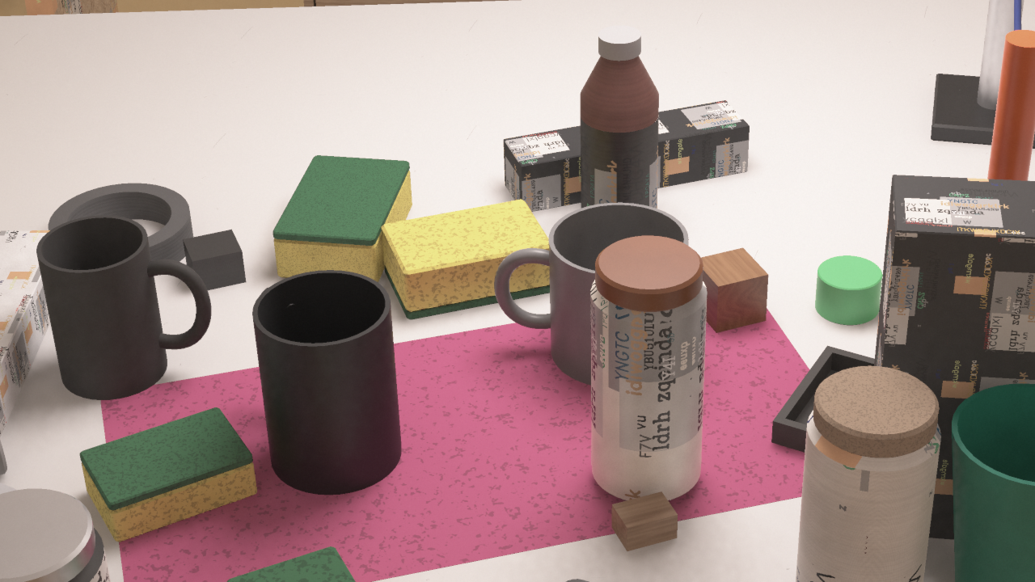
Query: The surface at (872,521) closer than the mug at (111,306)?
Result: Yes
Query: From where this photo was taken, how far away is the cylinder at (848,290)? Use m.
Result: 1.24
Query: What's the camera's distance to the surface at (907,361)? Use m.
Result: 1.00
Query: Has the surface at (94,509) got more than 1.5 meters of space between it and the camera?
Result: No
Query: Can you tell me which is farther away, the surface at (215,458) or the surface at (641,94)?
Result: surface at (641,94)
Query: Camera distance of the surface at (211,363)? Use m.
Result: 1.24
Query: Let me know whether the bottle at (619,124) is farther from the camera than 0.7 meters.
Result: Yes
